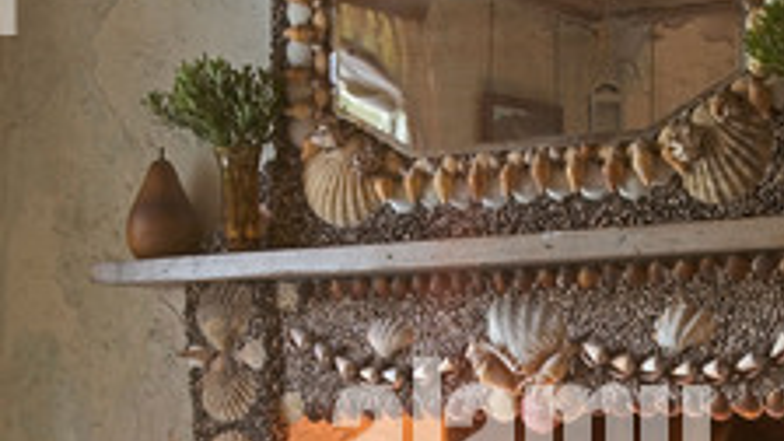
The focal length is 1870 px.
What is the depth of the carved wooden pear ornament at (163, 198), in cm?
358.2
